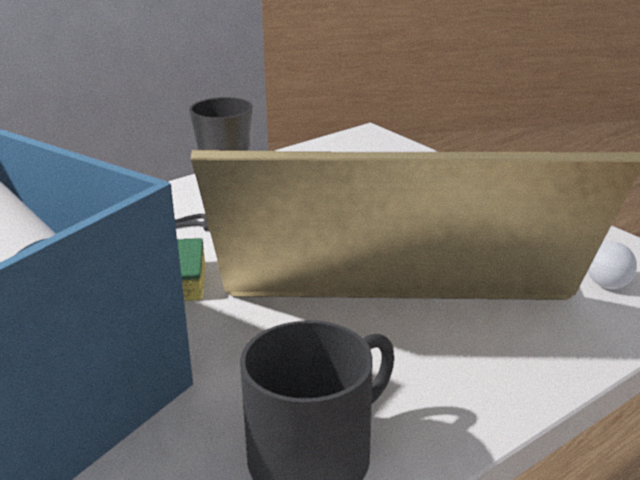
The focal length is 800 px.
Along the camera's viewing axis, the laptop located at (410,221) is 612 mm out.
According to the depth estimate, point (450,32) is 3322 mm from the camera.
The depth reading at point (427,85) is 3420 mm.
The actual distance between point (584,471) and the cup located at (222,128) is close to 1278 mm.
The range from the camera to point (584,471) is 1751 mm.
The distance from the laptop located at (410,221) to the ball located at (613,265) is 211 mm.
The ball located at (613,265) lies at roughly 701 mm from the camera.
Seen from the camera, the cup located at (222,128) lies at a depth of 878 mm.
